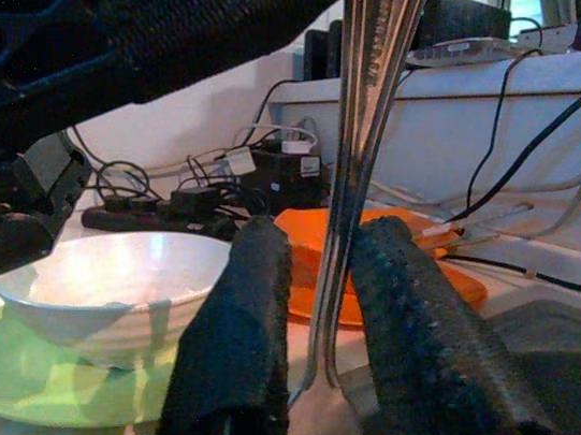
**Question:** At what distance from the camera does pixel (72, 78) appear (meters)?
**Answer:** 0.064 meters

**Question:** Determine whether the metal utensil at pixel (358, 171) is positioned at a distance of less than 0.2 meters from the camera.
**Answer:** yes

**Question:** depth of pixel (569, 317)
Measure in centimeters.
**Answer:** 38.1 centimeters

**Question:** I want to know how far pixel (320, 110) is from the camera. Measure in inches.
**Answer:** 30.8 inches

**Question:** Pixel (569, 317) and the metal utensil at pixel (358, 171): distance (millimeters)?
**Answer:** 382 millimeters

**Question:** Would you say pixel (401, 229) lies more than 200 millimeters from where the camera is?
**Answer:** no

